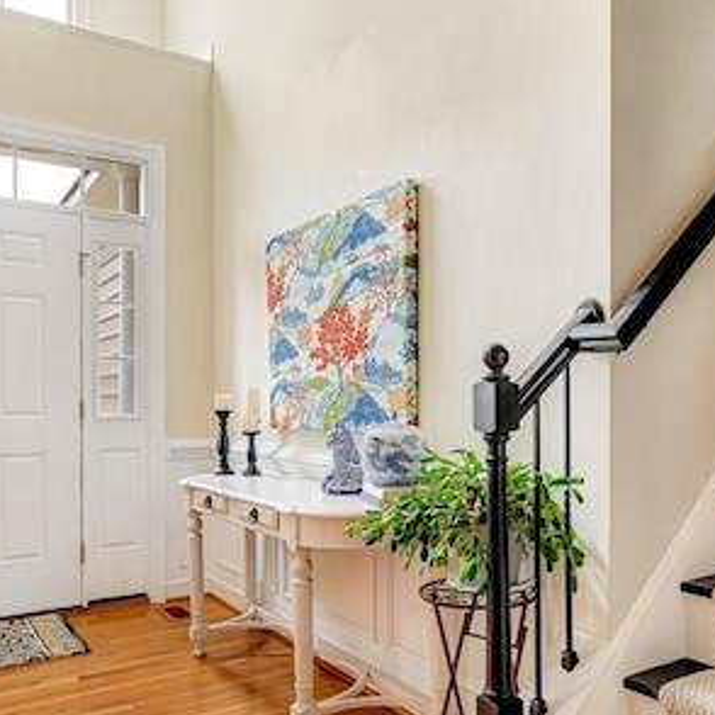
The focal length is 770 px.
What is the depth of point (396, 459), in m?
2.31
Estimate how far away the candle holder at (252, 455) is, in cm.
343.8
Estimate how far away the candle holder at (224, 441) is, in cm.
349.6
